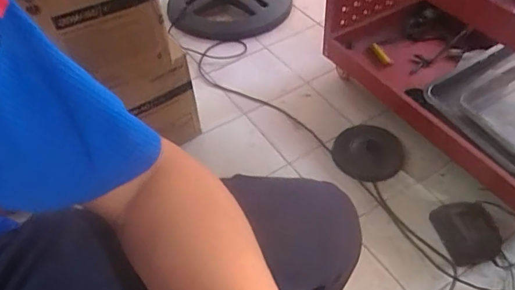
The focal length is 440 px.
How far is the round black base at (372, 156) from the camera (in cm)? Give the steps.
Edges: (330, 153), (404, 153)
Physical size ≈ 17.4 cm
Size in the image = 404 − 330 = 74 px
Depth = focal length × physical size ÷ size in the image = 440 × 17.4 ÷ 74 = 103.5 cm
